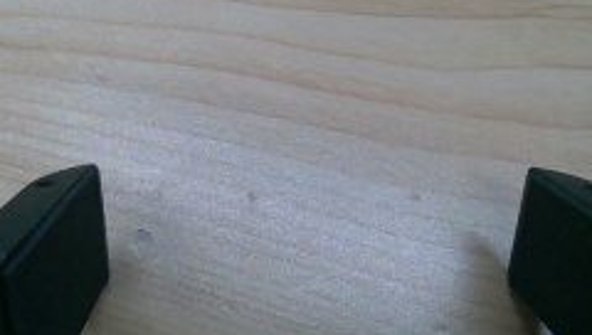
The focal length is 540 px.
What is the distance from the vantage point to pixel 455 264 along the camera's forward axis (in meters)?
0.103

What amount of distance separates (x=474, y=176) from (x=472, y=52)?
33mm

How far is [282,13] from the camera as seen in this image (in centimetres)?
13.2

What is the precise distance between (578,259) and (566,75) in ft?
0.214

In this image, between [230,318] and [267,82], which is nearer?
[230,318]

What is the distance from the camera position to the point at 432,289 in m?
0.101

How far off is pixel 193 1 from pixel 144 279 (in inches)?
2.80

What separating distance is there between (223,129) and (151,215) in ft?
0.079

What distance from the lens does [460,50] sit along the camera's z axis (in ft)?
0.423

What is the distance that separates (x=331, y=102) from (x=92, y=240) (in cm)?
6.1

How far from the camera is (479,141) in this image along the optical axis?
117 millimetres

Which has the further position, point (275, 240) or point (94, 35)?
point (94, 35)

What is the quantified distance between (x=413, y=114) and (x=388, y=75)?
0.038ft

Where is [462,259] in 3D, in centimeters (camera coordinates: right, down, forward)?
(3.2, 1.8, 10.4)

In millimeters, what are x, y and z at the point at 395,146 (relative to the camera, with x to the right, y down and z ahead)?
(21, -4, 115)

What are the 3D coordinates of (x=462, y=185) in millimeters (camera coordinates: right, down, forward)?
(34, 4, 111)

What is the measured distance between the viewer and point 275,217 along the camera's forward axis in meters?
0.105

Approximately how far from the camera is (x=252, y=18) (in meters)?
0.130

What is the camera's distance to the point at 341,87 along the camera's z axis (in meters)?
0.122

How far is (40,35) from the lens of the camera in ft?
0.409
